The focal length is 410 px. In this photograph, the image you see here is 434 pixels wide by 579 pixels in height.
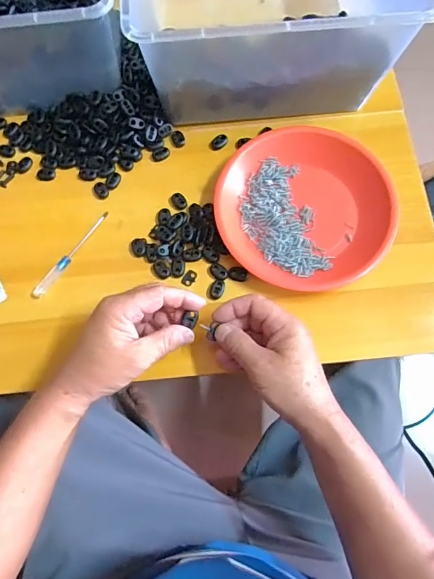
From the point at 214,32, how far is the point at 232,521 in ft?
1.66

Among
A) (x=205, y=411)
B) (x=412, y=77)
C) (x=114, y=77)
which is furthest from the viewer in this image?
(x=412, y=77)

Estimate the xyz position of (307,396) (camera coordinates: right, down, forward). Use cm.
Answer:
(7.6, 8.9, 33.8)

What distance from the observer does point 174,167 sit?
0.49m

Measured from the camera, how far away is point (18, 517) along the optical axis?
334 mm

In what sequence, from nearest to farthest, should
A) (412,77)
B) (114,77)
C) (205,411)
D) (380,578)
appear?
(380,578), (114,77), (205,411), (412,77)

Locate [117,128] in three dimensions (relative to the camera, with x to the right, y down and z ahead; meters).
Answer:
(-0.119, -0.192, 0.485)

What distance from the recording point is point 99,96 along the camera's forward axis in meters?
0.49

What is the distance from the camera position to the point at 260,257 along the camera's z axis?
0.44 m

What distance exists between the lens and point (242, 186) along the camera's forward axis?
471 millimetres

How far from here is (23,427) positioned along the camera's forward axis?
34.2 centimetres

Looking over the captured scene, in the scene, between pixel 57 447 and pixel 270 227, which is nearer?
pixel 57 447

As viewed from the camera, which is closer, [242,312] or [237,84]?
[242,312]

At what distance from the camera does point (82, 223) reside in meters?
0.47

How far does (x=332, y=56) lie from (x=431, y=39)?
3.050 ft

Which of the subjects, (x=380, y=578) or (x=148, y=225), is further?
(x=148, y=225)

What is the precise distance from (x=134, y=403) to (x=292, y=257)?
1.885 ft

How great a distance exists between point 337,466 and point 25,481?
0.845 ft

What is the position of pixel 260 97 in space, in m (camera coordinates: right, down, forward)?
(0.051, -0.223, 0.472)

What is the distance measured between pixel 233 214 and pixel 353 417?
0.31 metres

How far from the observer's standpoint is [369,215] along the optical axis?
44.8 cm

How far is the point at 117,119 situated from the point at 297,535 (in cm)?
52.4

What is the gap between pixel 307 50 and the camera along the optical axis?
1.477ft
